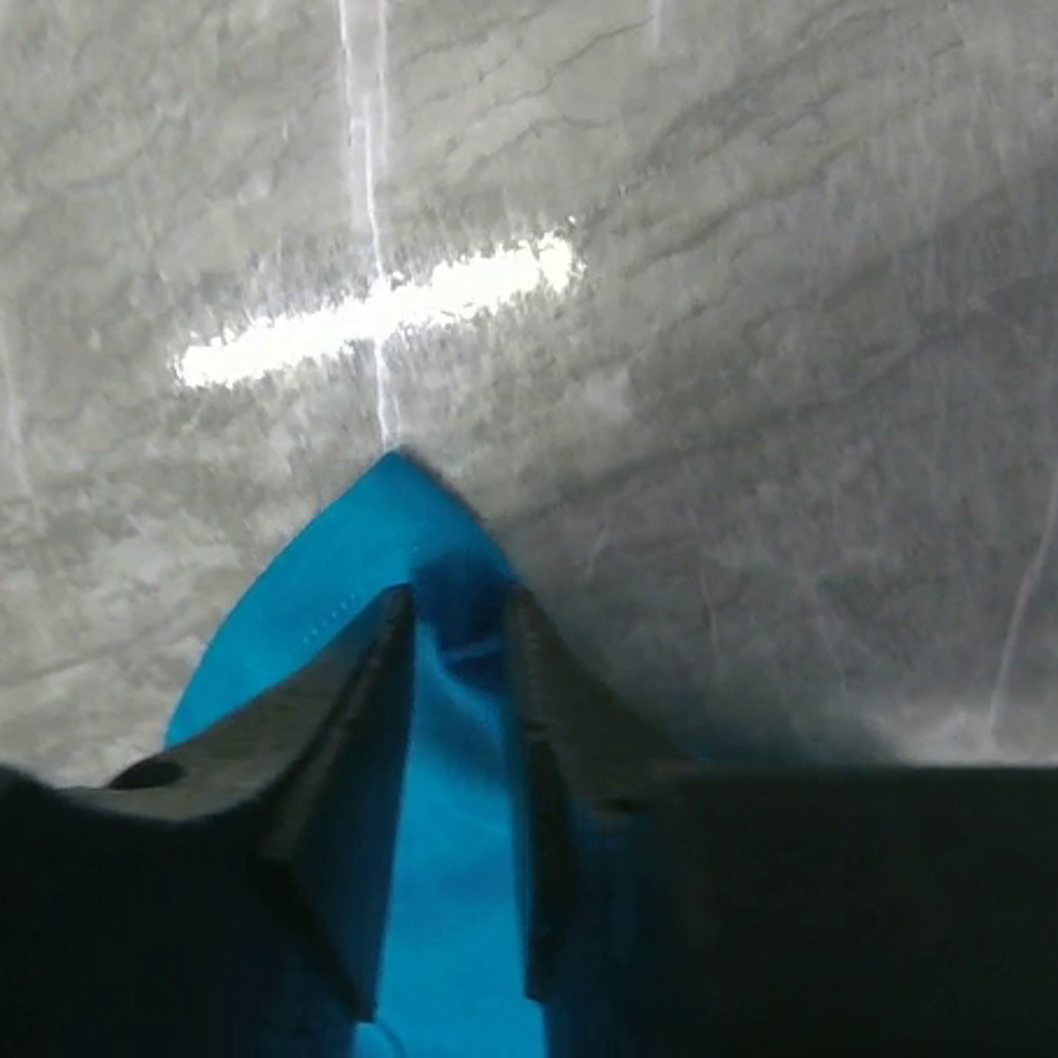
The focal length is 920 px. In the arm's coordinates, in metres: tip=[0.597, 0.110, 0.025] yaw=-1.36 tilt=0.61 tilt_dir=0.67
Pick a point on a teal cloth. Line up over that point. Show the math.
Teal cloth: at (452, 998)
Going straight down, the gripper lands at: (467, 596)
Offset right in the picture ≈ -0.004 m
Offset up in the picture ≈ -0.092 m
Picture right, in the arm's axes = (cos(yaw), sin(yaw)) = (cos(-1.36), sin(-1.36)) = (0.209, -0.978)
Picture up, in the arm's axes = (-sin(yaw), cos(yaw)) = (0.978, 0.209)
Move = offset right · picture right + offset up · picture up = -0.004 · (0.209, -0.978) + (-0.092) · (0.978, 0.209) = (-0.091, -0.015) m
New position = tip + move = (0.597, 0.110) + (-0.091, -0.015) = (0.506, 0.095) m
Distance to move = √((-0.091)² + (-0.015)²) = 0.092 m
Lined up to begin with (within 0.02 m)? 0.092 ≥ 0.02, so no
